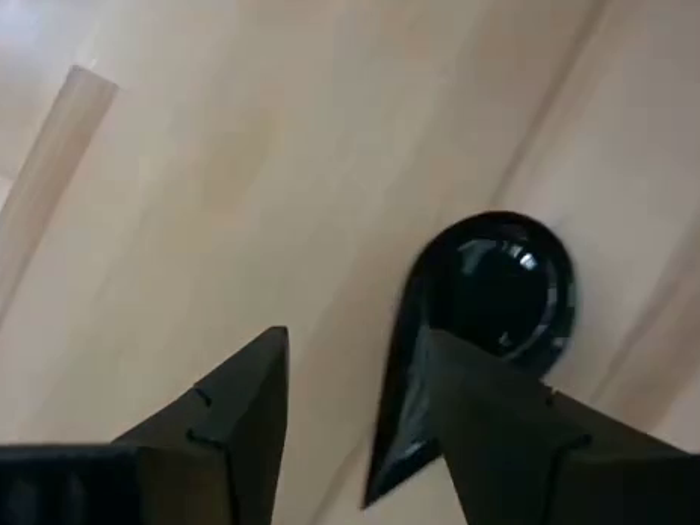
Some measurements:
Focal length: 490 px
Input: what's the real distance the surface at (x=14, y=333) to the teardrop plate @ (x=483, y=310)
1: 6.8 in
2: 10.8 in
3: 17.2 in
4: 4.3 in
Output: 1
Input: Where along the depth axis is the teardrop plate @ (x=483, y=310), counting from the camera?
1: 6.0 in
2: 12.4 in
3: 2.9 in
Output: 1
Input: Under 4 in from the camera, the surface at (x=37, y=415)?
1: Yes
2: No
Output: 2
Input: whether the surface at (x=266, y=368) is farther from the viewer than the surface at (x=14, y=333)
1: Yes
2: No
Output: 2
Input: In the actual world, the surface at (x=266, y=368) is how far from the surface at (x=247, y=111)?
1: 4.6 in
2: 15.9 in
3: 29.4 in
4: 8.5 in
Output: 1
